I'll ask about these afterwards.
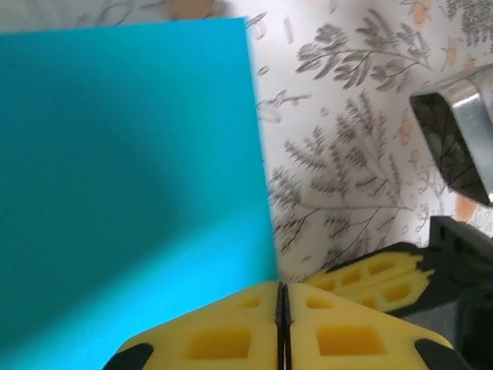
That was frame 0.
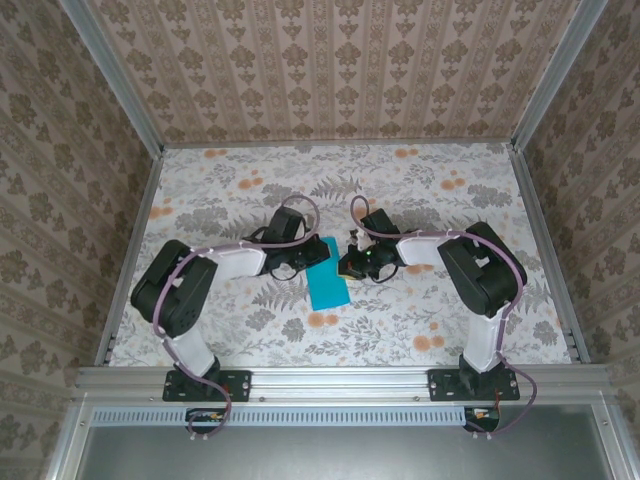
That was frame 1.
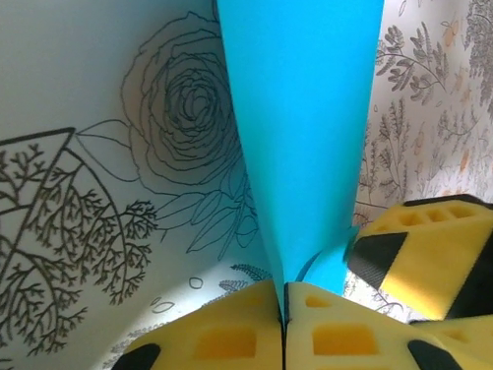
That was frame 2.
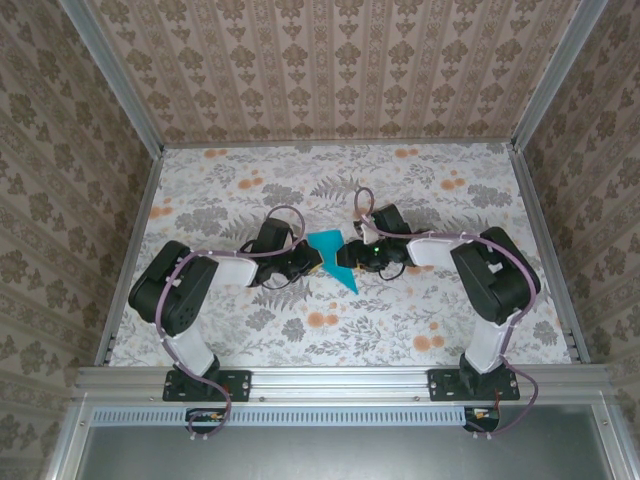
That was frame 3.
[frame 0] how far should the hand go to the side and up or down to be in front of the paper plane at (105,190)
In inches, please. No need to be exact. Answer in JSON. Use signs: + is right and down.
{"right_in": -2, "down_in": -1}

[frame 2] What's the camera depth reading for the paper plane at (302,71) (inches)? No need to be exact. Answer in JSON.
{"result_in": 4}

